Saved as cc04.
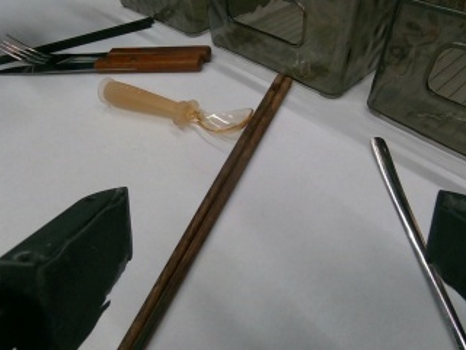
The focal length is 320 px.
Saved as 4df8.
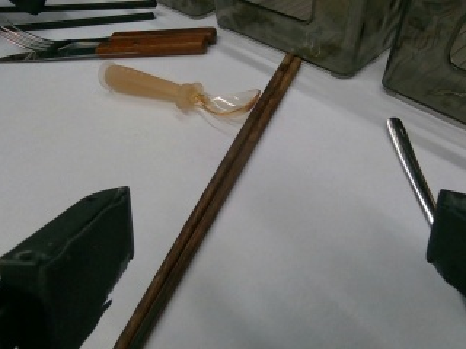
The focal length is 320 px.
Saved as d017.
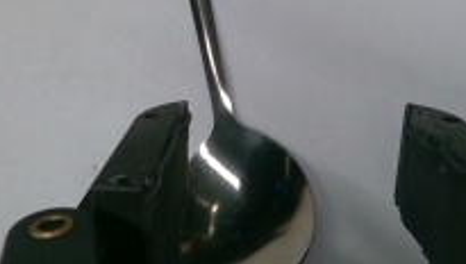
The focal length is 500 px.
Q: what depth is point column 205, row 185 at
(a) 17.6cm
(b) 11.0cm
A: b
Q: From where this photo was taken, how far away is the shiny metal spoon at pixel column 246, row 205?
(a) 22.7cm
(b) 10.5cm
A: b
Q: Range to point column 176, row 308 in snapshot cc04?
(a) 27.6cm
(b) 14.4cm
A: b
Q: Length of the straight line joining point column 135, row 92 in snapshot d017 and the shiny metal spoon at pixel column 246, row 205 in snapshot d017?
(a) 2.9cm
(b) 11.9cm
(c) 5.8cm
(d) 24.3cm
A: c
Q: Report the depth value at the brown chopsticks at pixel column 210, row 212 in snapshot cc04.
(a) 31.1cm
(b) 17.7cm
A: b
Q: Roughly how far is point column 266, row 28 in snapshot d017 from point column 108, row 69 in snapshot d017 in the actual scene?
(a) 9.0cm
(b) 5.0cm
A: b
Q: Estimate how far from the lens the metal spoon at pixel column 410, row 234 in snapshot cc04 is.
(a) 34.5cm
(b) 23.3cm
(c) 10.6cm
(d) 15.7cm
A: d
